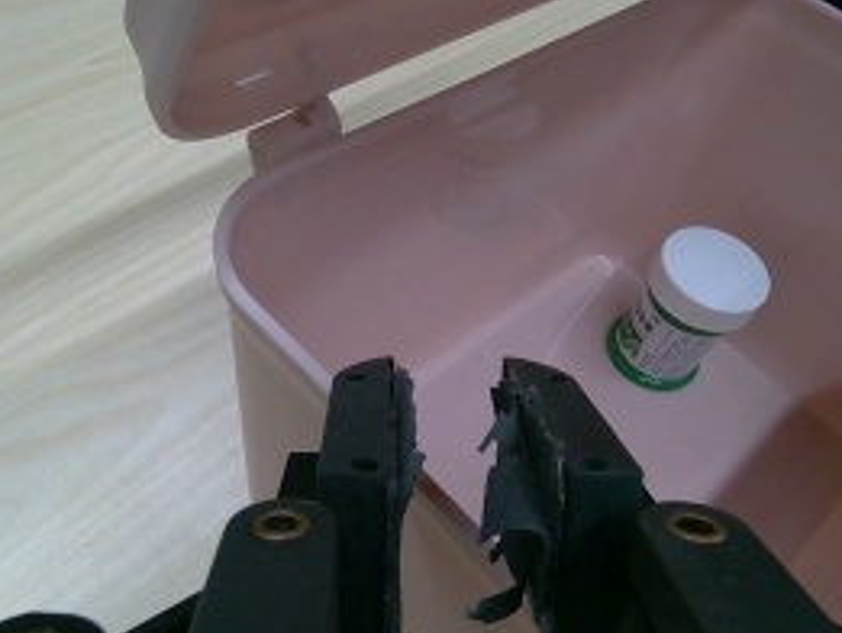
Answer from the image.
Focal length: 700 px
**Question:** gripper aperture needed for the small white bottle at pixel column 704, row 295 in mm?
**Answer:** 33mm

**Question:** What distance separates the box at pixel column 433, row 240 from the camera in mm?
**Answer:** 211mm

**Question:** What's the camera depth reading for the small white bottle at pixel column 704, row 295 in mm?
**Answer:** 240mm

